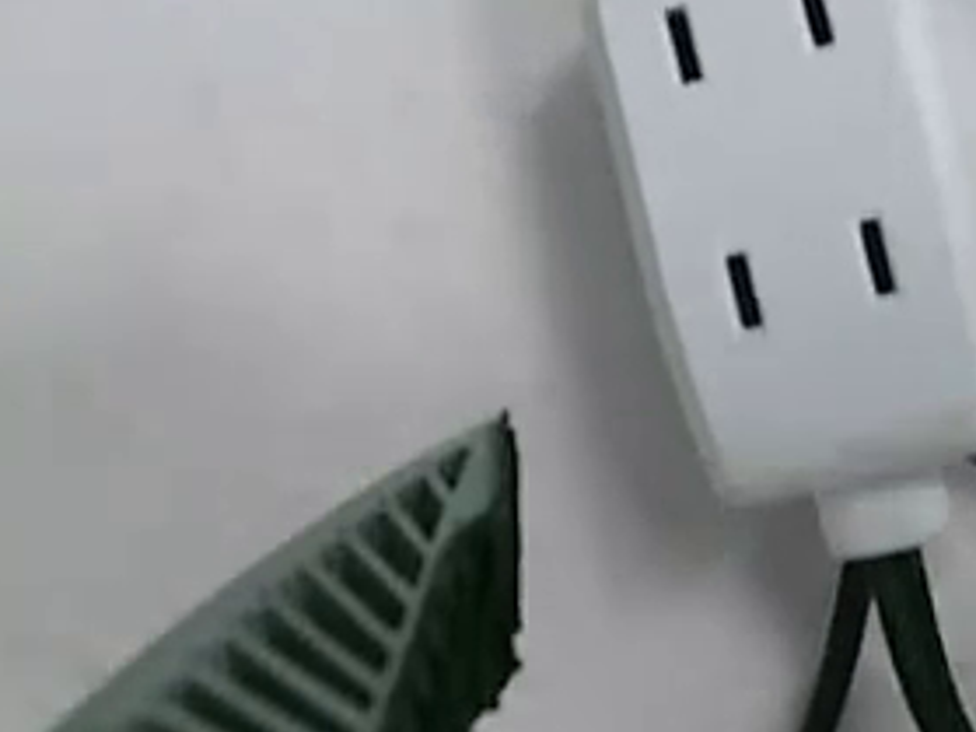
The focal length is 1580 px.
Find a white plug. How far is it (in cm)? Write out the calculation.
Position in the image: (764, 61)
Endpoints: (647, 286), (962, 205)
Apparent size = sqrt((962 - 647)^2 + (286 - 205)^2) = 325 px
Real size ≈ 2.9 cm
Depth = focal length * real size / apparent size = 1580 * 2.9 / 325 = 14.1 cm
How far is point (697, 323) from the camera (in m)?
0.141
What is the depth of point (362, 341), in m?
0.163
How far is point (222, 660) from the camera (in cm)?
9.7
